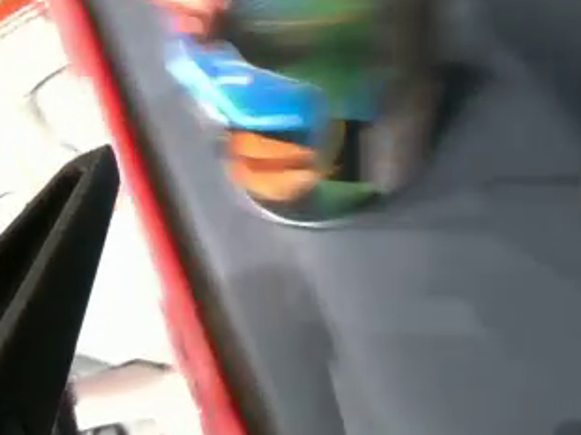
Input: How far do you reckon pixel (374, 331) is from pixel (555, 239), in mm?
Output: 59 mm.
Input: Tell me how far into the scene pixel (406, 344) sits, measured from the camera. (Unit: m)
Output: 0.171 m.
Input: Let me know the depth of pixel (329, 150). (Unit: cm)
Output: 15.5 cm.
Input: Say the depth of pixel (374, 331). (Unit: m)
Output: 0.174 m.
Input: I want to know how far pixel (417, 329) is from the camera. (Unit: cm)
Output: 17.2 cm.
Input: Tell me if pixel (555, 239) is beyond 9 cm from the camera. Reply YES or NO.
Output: YES.
